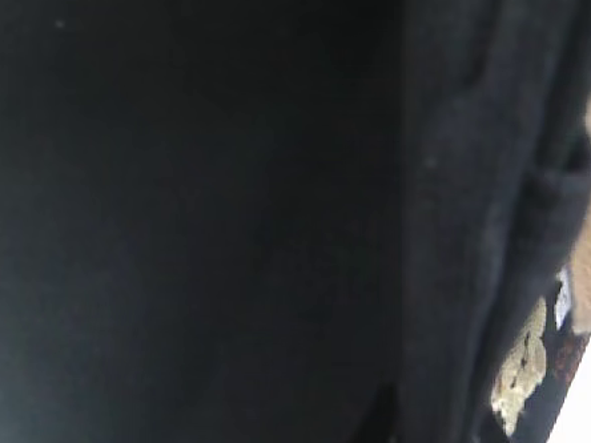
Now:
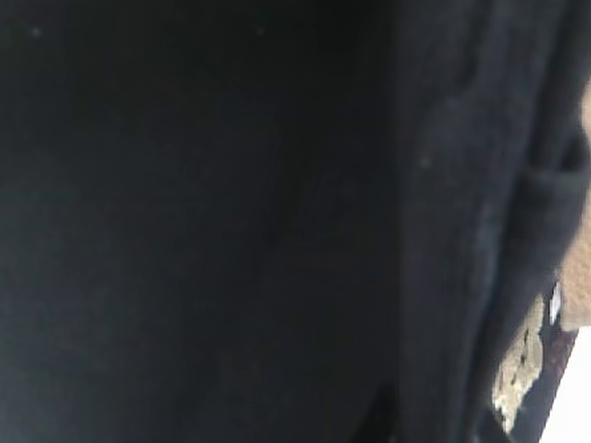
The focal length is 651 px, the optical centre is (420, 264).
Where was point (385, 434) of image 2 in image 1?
on the gripper
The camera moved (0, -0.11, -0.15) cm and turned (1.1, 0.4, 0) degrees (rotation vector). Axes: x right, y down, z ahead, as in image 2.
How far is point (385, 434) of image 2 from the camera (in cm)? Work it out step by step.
Match in image 1: it moves with the camera, so can't triangulate
Depth ≈ 9.8 cm
